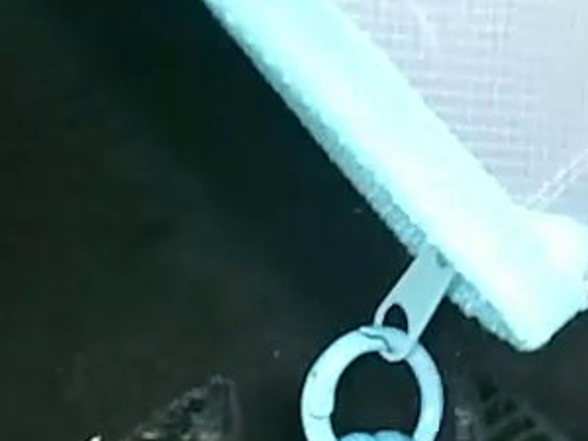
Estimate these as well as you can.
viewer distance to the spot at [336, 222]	0.134 m
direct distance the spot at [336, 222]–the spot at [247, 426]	0.034 m
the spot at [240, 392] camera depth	0.134 m
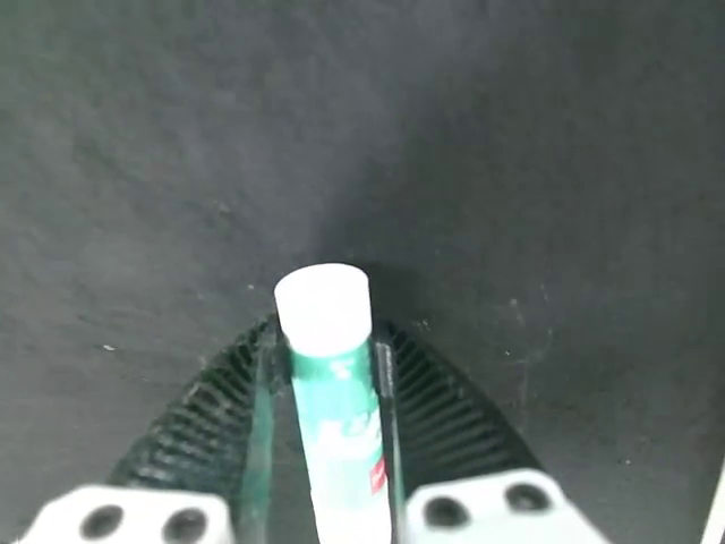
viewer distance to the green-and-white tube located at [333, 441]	0.131 m
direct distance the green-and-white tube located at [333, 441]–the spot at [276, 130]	0.077 m
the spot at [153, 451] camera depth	0.090 m
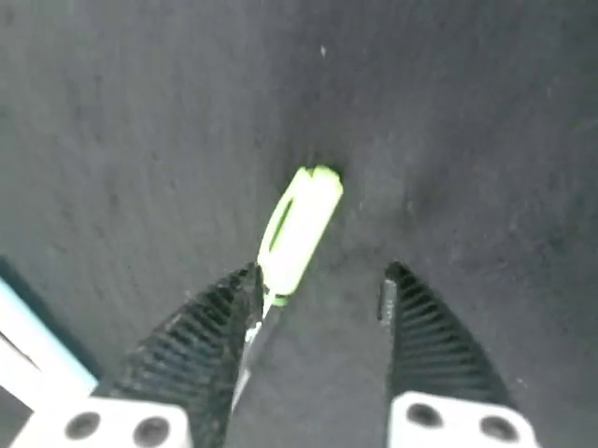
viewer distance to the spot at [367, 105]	0.121 m
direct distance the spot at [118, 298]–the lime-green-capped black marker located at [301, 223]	0.078 m
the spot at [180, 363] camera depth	0.092 m
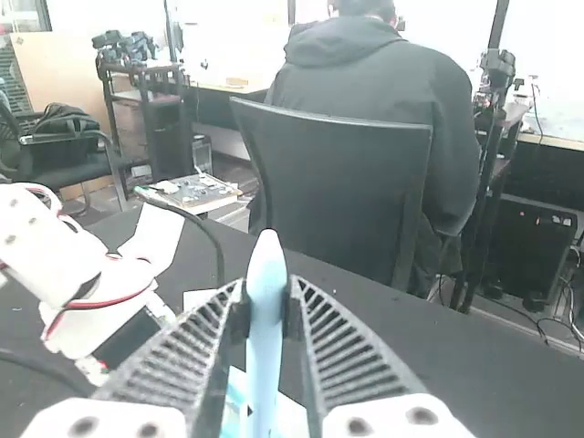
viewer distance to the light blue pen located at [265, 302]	0.128 m
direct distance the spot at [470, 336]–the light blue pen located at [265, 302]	0.442 m
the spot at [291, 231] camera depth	0.966 m
